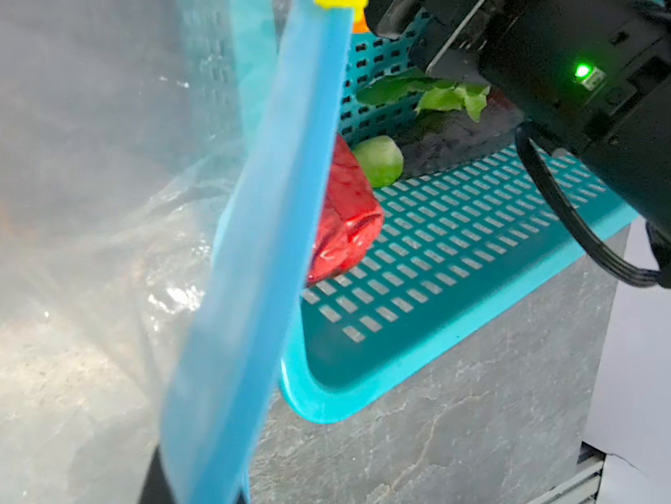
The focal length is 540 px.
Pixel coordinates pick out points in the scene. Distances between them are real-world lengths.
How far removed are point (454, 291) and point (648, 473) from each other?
62.1 centimetres

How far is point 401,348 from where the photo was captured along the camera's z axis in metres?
0.253

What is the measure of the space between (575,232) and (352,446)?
23.6cm

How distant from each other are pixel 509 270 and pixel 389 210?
0.068 m

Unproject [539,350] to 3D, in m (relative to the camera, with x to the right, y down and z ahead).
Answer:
(0.184, 0.082, 0.622)

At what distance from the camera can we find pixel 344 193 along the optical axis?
25.1 centimetres

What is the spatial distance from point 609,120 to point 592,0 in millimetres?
42

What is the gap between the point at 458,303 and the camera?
0.280 m

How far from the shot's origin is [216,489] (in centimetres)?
7.7

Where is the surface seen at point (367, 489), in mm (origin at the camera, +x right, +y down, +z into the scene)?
(16, 166, 468)

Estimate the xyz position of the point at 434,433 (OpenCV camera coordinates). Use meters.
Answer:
(0.073, 0.136, 0.518)

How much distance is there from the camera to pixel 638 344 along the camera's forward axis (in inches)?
29.32

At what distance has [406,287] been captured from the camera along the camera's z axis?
0.285 metres

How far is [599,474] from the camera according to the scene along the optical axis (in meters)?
0.829

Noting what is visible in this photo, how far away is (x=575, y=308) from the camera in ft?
2.149

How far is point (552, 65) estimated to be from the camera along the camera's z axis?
22.7 cm

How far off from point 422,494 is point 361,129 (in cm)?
31.9
